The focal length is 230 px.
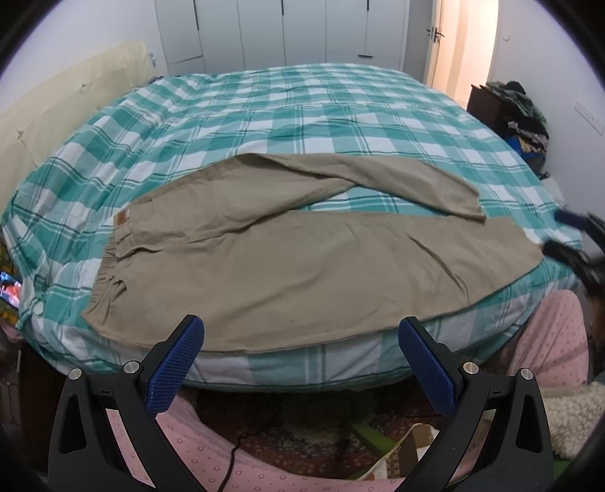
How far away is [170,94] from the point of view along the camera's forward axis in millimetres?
835

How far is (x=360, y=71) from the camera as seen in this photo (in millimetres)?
1116

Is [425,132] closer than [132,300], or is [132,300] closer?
[132,300]

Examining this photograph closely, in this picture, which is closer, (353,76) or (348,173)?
(348,173)

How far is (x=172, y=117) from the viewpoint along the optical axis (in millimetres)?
766

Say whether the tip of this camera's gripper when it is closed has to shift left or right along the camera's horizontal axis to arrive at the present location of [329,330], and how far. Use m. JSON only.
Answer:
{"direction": "right", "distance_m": 0.038}

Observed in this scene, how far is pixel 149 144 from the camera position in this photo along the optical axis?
2.109ft

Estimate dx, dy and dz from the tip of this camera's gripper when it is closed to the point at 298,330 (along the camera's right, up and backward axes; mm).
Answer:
(-1, -66, -151)

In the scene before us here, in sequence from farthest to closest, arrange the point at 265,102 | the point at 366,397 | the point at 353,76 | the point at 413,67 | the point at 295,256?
the point at 413,67 → the point at 353,76 → the point at 265,102 → the point at 366,397 → the point at 295,256

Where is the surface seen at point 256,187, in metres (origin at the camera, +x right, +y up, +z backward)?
(-0.091, 0.135, -0.479)

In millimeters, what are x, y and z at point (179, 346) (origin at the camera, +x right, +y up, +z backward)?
(-51, -40, -84)

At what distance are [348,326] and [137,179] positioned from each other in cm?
65.4

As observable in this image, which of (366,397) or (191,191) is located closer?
(191,191)

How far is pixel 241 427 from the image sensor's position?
57.3cm

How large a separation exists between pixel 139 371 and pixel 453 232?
0.480 meters

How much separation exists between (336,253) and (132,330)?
0.341 metres

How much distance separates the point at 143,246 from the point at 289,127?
0.520 m

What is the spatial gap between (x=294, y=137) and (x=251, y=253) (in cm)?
40.1

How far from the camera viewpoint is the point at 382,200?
0.446 m

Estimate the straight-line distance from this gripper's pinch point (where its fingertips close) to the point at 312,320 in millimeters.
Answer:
169

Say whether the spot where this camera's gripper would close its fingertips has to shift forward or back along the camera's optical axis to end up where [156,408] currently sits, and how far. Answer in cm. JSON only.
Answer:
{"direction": "back", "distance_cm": 7.3}

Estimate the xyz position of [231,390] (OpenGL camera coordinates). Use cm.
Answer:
(-10.7, -22.0, -31.0)

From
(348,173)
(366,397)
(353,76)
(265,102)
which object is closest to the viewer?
(348,173)

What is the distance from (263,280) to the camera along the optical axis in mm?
340

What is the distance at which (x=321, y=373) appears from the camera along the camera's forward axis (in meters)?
0.291

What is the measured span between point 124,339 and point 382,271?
41.0cm

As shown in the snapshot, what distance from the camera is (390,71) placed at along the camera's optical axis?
1200mm
